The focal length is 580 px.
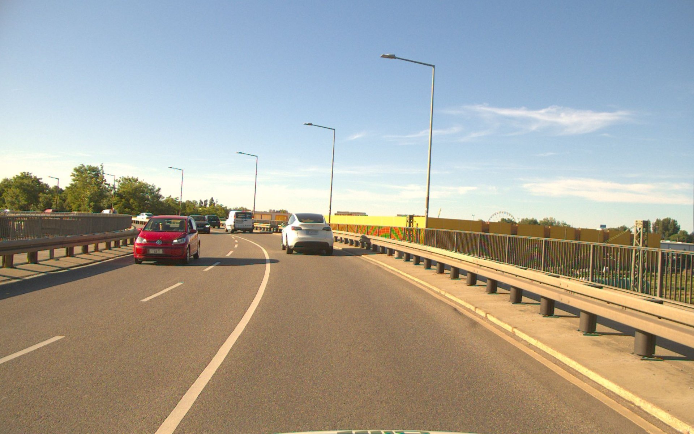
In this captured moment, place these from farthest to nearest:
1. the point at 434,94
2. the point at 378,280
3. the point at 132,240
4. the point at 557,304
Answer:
the point at 434,94 > the point at 132,240 > the point at 378,280 > the point at 557,304

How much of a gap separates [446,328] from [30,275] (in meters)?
10.4

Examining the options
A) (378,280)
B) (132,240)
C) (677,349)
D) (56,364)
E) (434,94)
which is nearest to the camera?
(56,364)

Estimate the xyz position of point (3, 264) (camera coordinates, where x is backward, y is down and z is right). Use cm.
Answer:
(-1469, 122, -880)

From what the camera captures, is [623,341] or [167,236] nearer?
[623,341]

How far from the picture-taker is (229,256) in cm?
2054

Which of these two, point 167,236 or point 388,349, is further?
point 167,236

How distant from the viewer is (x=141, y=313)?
8800 millimetres

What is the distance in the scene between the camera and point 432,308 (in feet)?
32.8

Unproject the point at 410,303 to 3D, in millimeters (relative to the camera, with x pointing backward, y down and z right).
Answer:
(-10503, 1548, 1035)

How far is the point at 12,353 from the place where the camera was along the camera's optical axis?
20.2 ft

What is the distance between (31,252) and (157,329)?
10228mm

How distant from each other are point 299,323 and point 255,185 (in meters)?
65.1

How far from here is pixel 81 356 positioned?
20.2 ft

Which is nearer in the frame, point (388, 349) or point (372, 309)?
point (388, 349)

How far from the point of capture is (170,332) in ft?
24.7

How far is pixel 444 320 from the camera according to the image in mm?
8698

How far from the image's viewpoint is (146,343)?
22.3ft

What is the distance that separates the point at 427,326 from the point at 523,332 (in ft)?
4.32

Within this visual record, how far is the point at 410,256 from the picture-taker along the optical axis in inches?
770

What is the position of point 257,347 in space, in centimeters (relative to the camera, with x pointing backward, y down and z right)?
(-669, 146, -109)

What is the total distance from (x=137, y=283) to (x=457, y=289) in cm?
675

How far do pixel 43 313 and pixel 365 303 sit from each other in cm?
503
